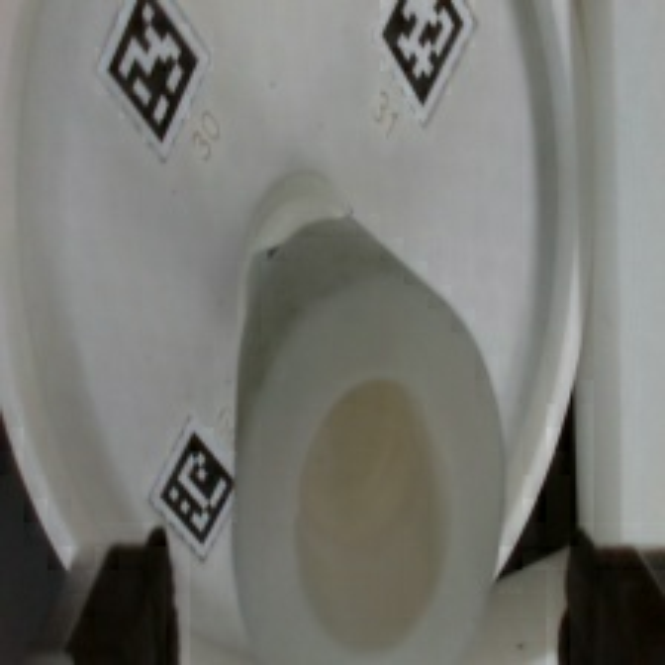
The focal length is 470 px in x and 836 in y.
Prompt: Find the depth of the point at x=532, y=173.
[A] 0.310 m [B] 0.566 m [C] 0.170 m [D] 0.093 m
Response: [C]

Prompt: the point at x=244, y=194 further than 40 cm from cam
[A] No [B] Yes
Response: [A]

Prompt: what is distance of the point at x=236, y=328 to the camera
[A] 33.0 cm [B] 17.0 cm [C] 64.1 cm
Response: [B]

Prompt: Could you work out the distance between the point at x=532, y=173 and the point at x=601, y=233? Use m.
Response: 0.026 m

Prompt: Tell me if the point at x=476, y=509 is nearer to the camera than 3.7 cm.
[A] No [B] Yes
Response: [A]

